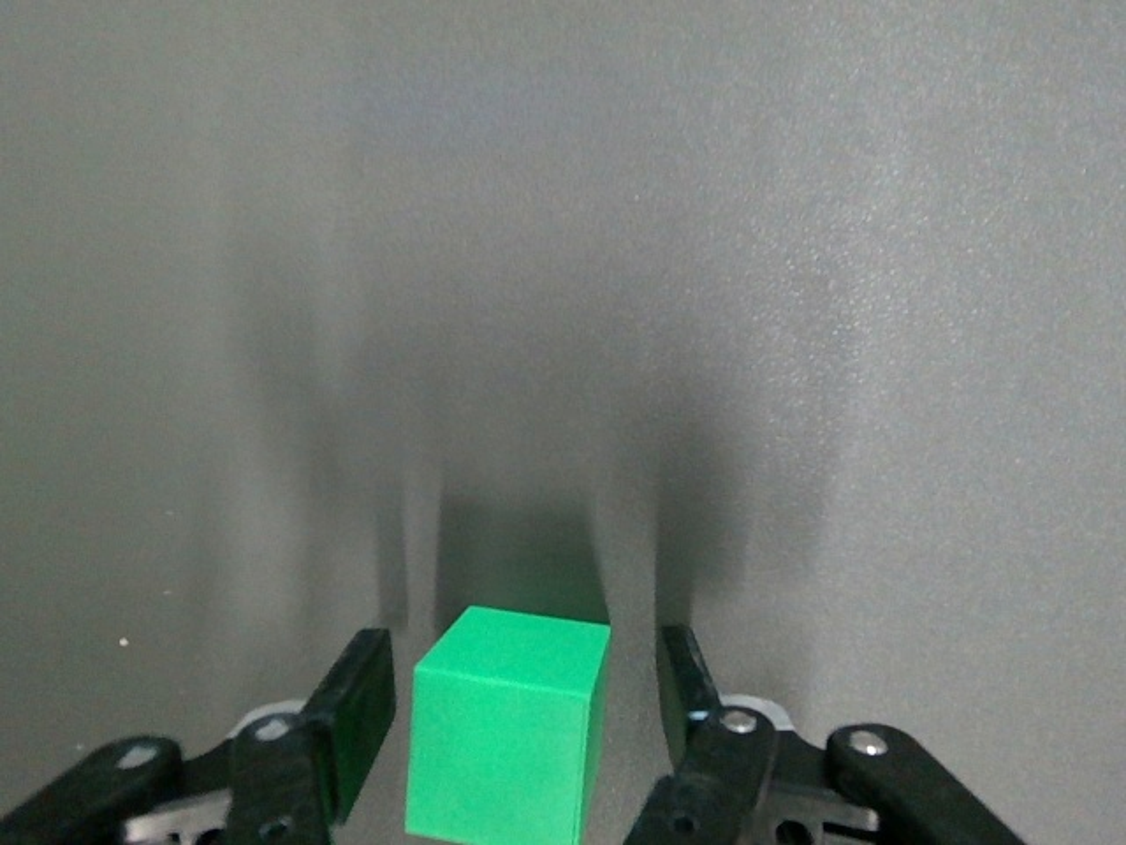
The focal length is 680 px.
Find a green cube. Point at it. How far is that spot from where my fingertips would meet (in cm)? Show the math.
Where the fingertips would meet: at (525, 688), depth ~ 16.4 cm
Green cube: at (505, 740), depth ~ 12.7 cm
Forward = object depth - fingertip depth = 12.7 - 16.4 = -3.7 cm
Right of the fingertips ~ -0.1 cm
Down from the fingertips ~ -0.4 cm
Distance = sqrt(forward**2 + right**2 + down**2) = sqrt((-3.7)**2 + (-0.1)**2 + (-0.4)**2) = 3.7 cm
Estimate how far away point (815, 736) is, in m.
0.152
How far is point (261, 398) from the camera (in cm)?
16.8
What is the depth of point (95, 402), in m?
0.176
